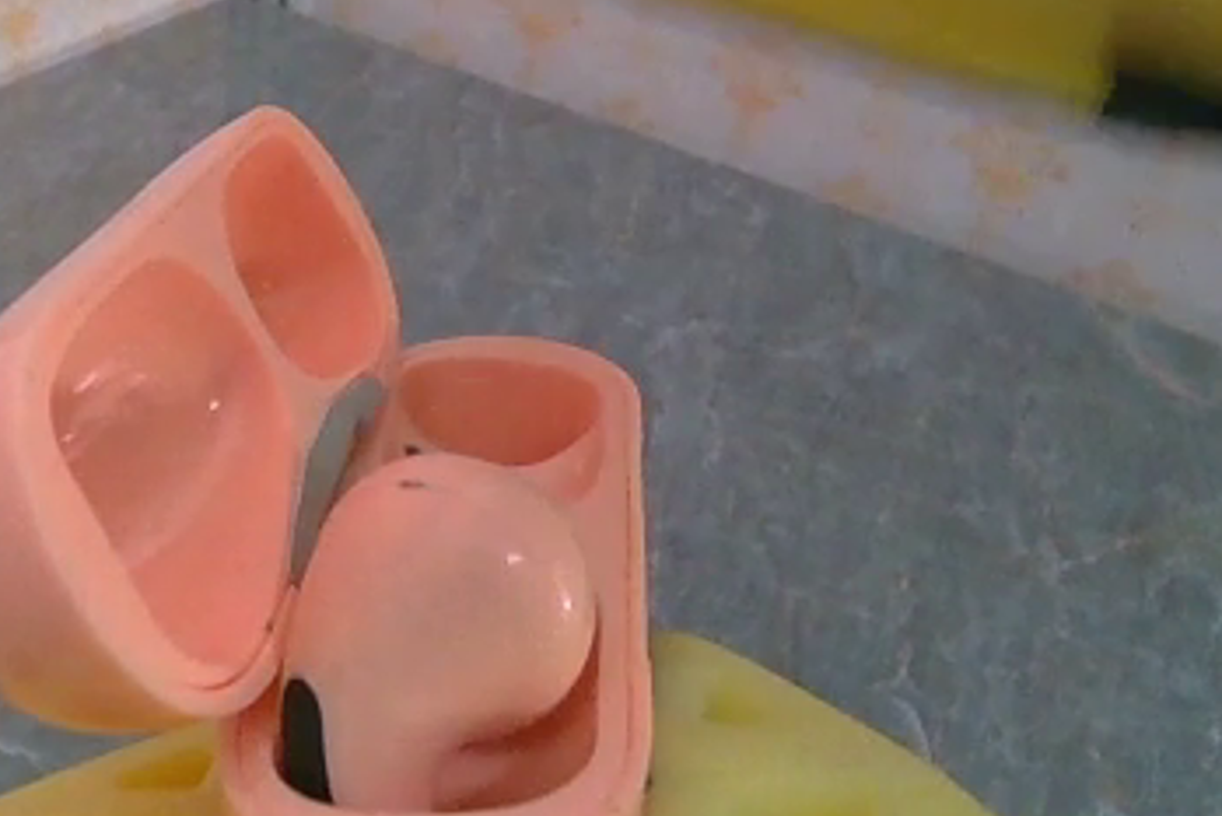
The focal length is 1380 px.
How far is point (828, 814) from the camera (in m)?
0.07
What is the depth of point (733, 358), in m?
0.60
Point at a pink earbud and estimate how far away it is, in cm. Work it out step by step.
Position in the image: (439, 607)
Edges: (301, 594), (567, 692)
Size in pixels = sqrt((567 - 301)**2 + (692 - 594)**2) = 283 px
True size ~ 1.4 cm
Depth = focal length * true size / size in pixels = 1380 * 1.4 / 283 = 6.8 cm
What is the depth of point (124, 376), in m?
0.07
